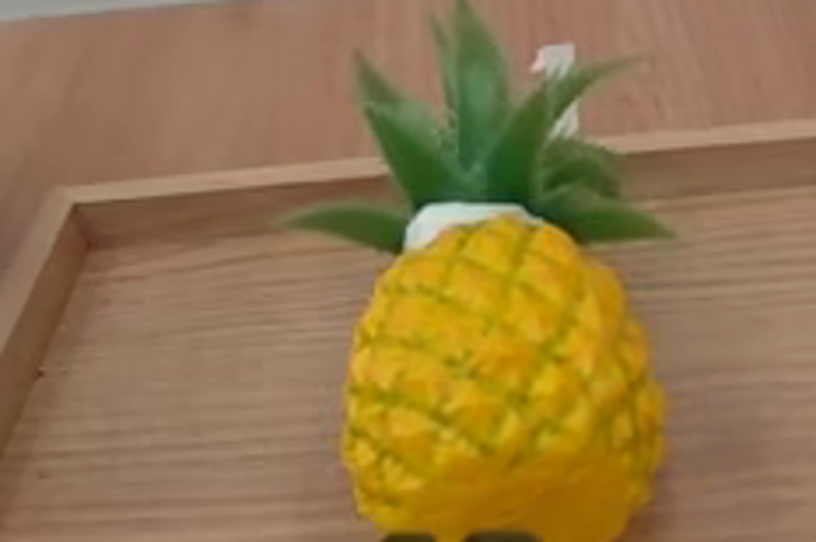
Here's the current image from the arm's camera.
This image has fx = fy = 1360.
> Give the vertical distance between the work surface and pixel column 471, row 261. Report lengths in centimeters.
6.6 cm
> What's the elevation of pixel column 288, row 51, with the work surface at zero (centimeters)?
0.0 cm
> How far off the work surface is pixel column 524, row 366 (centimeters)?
6.4 cm
